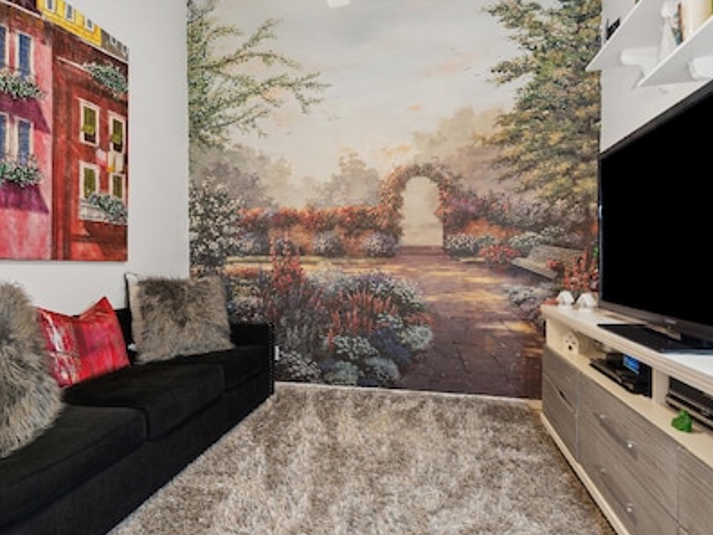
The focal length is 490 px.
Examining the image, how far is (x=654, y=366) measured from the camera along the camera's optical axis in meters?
1.53

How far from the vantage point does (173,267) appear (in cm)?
367

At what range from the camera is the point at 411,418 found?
3.01 m

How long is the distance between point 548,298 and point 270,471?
224 centimetres

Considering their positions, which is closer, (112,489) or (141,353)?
(112,489)

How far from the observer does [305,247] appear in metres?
3.73

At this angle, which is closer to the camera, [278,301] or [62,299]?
[62,299]

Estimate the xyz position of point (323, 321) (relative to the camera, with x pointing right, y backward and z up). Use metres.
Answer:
(-0.25, -3.72, -0.41)

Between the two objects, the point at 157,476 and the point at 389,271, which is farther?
the point at 389,271

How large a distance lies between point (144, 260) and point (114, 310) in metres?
0.66

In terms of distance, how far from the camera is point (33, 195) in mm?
2314

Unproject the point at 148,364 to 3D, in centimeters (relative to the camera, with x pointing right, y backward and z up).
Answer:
(-111, -263, -52)

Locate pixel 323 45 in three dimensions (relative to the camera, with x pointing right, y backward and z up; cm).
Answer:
(-25, -367, 166)

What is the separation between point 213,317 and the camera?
301 centimetres

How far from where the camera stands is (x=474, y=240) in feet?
11.6

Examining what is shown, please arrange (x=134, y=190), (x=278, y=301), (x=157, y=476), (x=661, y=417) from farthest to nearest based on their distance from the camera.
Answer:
(x=278, y=301)
(x=134, y=190)
(x=157, y=476)
(x=661, y=417)

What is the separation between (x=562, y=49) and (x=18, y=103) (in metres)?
3.28

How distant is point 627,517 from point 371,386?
2.17 meters

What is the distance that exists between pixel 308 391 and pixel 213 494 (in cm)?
158

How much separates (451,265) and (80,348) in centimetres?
238

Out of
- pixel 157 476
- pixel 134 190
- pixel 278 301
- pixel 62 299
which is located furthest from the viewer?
pixel 278 301

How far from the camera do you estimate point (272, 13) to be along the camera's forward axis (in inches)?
146

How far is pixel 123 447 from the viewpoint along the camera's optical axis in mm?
1757
